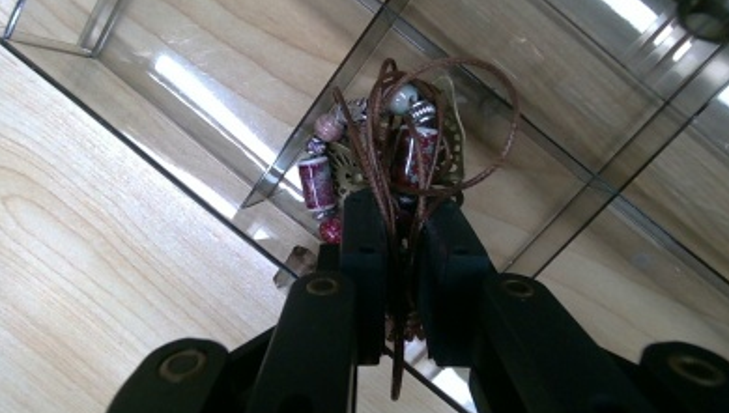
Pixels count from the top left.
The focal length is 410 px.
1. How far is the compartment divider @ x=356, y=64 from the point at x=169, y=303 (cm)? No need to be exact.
approx 10 cm
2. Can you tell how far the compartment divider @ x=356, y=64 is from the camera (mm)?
Roughly 120 mm from the viewpoint.
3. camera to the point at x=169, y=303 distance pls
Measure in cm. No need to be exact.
14 cm.
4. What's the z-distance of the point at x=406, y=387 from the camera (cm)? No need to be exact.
14 cm from the camera.
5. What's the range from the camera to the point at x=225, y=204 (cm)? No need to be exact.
Depth: 13 cm.
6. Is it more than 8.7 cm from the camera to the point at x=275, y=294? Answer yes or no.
Yes.
